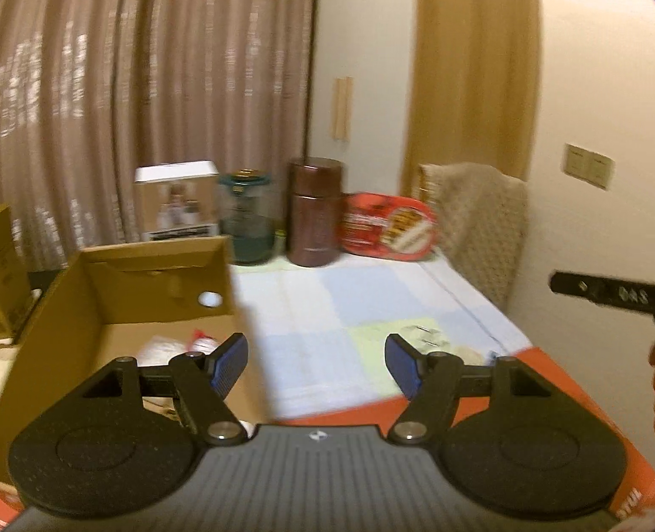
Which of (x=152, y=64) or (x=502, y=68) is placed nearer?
(x=502, y=68)

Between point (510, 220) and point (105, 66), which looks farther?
point (105, 66)

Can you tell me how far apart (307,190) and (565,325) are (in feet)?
2.87

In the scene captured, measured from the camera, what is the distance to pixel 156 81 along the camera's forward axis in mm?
1040

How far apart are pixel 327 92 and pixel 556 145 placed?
2.806 ft

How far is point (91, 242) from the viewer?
4.169 feet

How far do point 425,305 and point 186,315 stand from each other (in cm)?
38.5

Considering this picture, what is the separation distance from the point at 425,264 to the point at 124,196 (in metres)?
1.27

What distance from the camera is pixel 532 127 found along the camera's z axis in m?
0.80

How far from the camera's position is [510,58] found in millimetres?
655

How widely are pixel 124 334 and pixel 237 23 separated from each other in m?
1.34

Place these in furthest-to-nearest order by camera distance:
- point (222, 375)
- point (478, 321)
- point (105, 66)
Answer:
point (105, 66), point (478, 321), point (222, 375)

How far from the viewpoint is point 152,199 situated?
1.476 feet

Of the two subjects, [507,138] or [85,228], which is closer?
[507,138]

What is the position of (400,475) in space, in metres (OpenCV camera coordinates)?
(0.013, 0.038, 0.047)

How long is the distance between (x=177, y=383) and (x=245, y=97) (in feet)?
4.60

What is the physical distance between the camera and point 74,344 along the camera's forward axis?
0.28 meters

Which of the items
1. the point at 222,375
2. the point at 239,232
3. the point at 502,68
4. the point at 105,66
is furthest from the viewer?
the point at 105,66

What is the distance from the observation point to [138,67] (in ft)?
3.19

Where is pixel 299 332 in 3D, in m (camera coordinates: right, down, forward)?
(-0.039, 0.094, 0.442)

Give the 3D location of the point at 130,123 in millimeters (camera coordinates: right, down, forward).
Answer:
(-823, -600, 1047)

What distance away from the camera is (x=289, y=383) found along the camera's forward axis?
35.8 cm

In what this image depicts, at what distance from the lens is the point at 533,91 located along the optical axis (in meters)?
0.73
